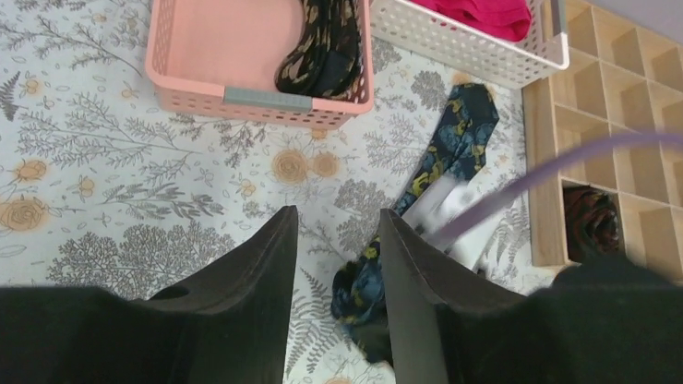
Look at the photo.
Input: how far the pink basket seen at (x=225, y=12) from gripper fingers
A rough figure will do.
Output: From the fingertips, the distance to the pink basket seen at (x=225, y=12) comes to 39 cm.
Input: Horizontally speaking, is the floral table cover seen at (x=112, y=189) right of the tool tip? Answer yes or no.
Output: No
